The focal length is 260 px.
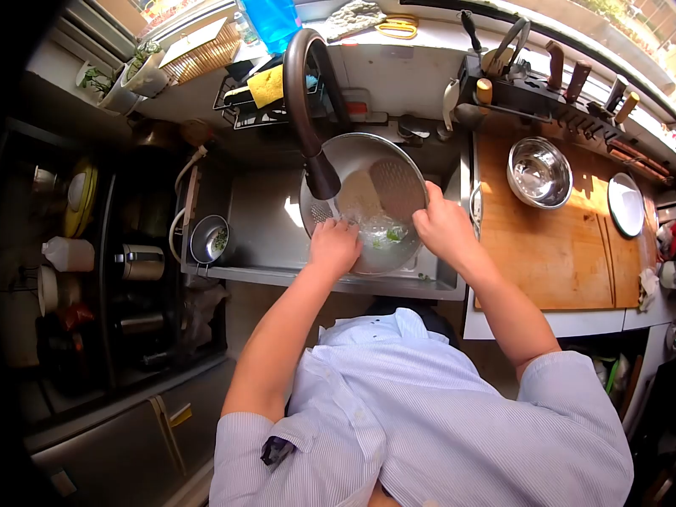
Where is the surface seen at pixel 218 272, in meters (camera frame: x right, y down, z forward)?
(-0.337, 0.050, 0.672)

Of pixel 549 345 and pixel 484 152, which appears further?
pixel 484 152

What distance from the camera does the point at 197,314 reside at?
126.0 centimetres

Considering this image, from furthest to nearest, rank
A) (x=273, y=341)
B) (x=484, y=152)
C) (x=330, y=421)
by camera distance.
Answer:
(x=484, y=152) > (x=273, y=341) > (x=330, y=421)

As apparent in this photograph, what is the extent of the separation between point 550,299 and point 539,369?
14.34 inches

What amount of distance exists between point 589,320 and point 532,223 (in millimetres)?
355

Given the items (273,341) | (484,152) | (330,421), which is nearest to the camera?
(330,421)

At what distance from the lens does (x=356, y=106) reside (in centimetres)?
54.7

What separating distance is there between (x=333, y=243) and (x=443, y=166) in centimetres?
41.6

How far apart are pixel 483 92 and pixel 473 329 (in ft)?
1.627

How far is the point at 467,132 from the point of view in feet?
1.761

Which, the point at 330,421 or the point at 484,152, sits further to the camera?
the point at 484,152

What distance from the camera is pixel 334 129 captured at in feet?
1.901

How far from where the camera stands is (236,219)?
0.890 metres

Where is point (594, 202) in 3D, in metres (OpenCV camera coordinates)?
(0.692, -0.151, 0.440)

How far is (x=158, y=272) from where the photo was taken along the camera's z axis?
1008 millimetres

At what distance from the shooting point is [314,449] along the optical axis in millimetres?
193

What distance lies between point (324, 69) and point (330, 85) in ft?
0.173

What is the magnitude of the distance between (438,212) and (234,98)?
428 mm

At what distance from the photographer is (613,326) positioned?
41.2cm

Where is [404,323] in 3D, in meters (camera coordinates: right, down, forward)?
(0.110, 0.119, 0.420)

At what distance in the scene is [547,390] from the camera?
0.608 ft

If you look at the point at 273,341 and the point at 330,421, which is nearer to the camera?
the point at 330,421
